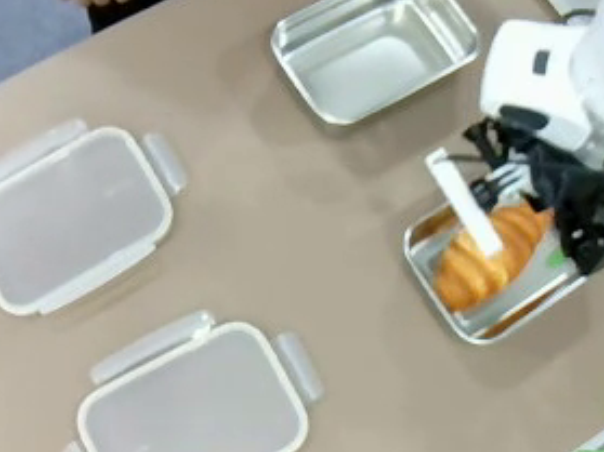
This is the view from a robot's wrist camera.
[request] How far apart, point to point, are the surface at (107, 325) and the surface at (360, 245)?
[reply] 24.5 cm
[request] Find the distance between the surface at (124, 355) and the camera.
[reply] 68.9 cm
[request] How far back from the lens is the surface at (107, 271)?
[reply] 70.2 cm
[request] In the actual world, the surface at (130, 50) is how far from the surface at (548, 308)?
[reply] 48.7 cm
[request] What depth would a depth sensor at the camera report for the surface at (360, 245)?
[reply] 73.0 cm
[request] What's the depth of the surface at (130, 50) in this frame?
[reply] 78.0 cm
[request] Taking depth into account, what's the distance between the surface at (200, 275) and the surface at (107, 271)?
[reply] 8.6 cm
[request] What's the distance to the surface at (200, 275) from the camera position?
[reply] 71.5 cm
